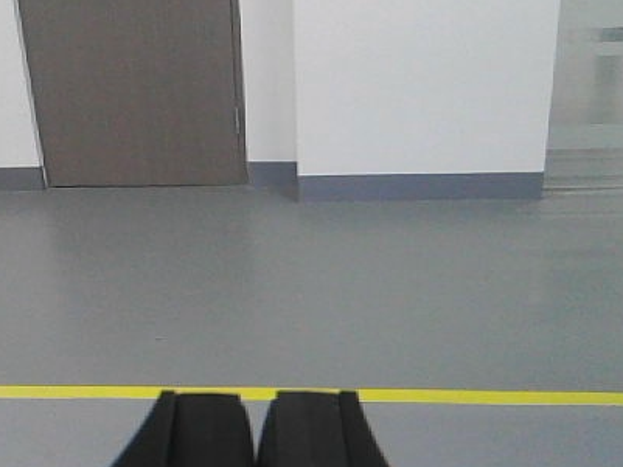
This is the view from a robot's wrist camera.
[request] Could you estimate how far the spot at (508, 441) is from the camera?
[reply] 1.6 metres.
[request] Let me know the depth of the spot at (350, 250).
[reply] 2.6 metres.
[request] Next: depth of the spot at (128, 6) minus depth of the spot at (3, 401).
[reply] 1.3 metres.
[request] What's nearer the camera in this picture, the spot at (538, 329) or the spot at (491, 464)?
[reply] The spot at (491, 464).
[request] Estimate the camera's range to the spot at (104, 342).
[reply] 2.0 metres.
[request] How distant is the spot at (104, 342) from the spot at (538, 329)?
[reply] 1.1 metres.
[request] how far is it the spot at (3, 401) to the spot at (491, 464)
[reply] 1.1 metres.
